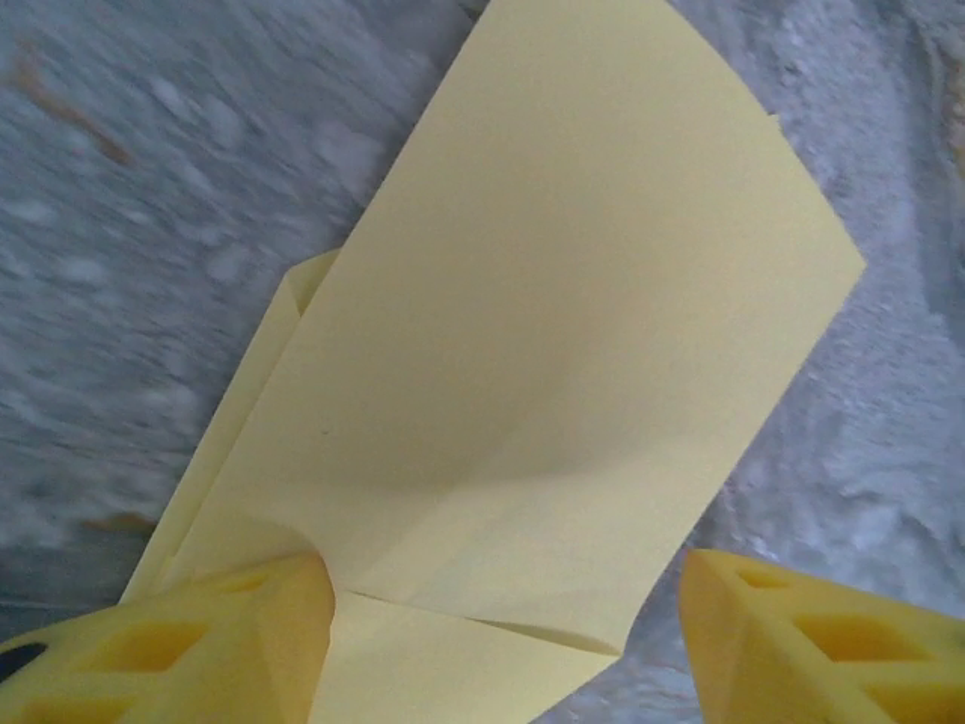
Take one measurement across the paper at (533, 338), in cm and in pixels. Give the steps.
Actual size ≈ 12.0 cm
Edge pixels: (325, 666), (715, 54)
Size in pixels = √((715 − 325)² + (666 − 54)²) = 726 px
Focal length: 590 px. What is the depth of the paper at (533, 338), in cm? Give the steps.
Distance from the camera = focal length × actual size / size in pixels = 590 × 12.0 / 726 = 9.8 cm
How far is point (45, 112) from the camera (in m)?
0.063
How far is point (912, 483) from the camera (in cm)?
18.4
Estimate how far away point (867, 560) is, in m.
0.182
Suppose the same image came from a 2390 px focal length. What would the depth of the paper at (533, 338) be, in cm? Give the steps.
Distance from the camera = focal length × actual size / size in pixels = 2390 × 12.0 / 726 = 39.5 cm
